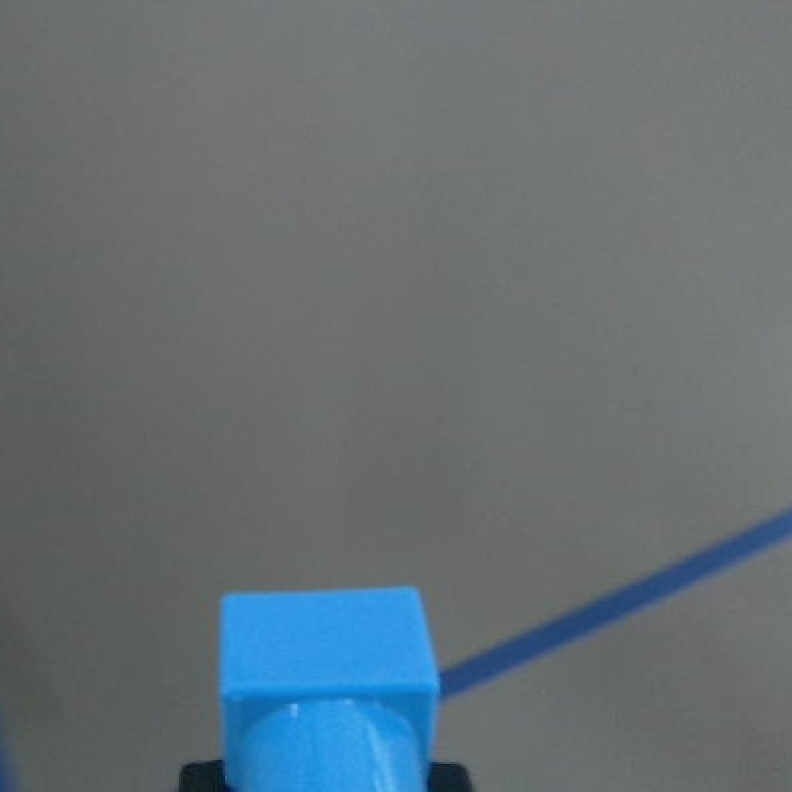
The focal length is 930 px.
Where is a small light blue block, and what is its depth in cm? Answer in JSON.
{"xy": [345, 643], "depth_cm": 15.5}
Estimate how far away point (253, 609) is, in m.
0.160
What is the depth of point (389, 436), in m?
0.359
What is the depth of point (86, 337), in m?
0.325
